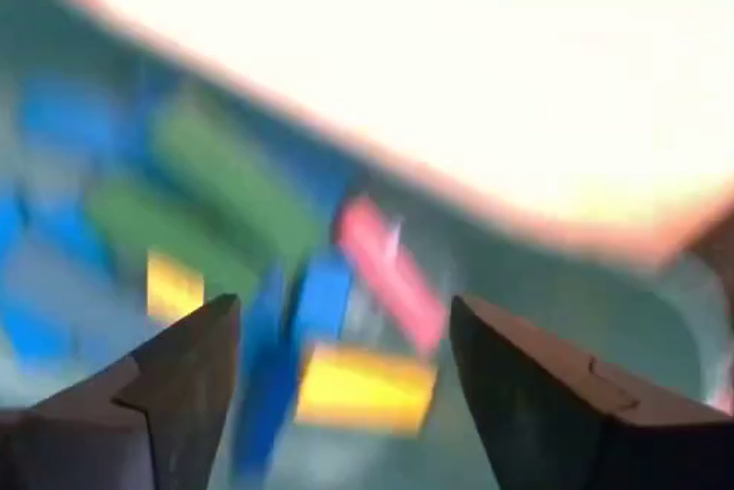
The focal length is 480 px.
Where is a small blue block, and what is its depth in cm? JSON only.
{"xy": [273, 381], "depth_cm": 23.9}
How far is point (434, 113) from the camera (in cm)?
23.6
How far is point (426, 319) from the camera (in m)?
0.255
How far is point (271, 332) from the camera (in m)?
0.237
